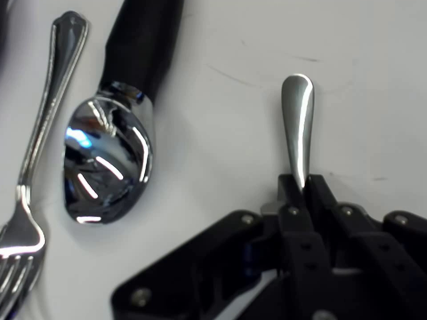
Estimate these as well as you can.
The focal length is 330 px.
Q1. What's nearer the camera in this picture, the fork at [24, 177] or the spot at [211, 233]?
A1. the spot at [211, 233]

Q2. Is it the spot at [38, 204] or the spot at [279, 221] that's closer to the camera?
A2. the spot at [279, 221]

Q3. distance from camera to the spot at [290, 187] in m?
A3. 0.150 meters

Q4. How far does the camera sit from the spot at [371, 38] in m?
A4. 0.199 meters

